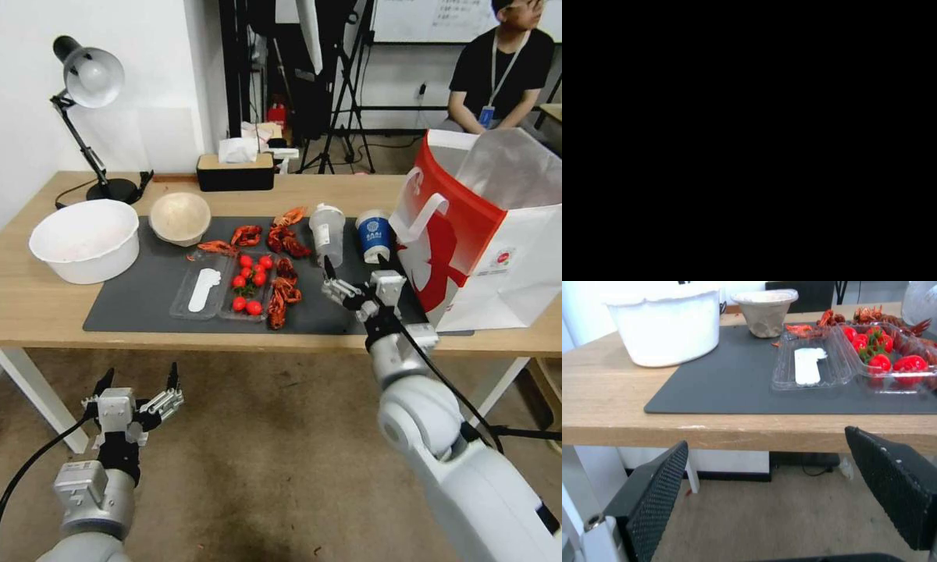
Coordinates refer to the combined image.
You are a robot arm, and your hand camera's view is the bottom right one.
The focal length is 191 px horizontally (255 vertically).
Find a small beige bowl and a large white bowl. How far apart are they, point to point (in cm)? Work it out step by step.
Small beige bowl: at (765, 310), depth ≈ 38.1 cm
Large white bowl: at (665, 328), depth ≈ 32.0 cm
Difference across the image ≈ 18.1 cm
Depth difference = 38.1 − 32.0 = 6.1 cm
Distance = √(difference across the image² + depth difference²) = √(18.1² + 6.1²) = 19.1 cm
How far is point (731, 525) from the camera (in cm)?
94.5
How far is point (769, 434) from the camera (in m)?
0.206
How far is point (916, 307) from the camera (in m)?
0.404
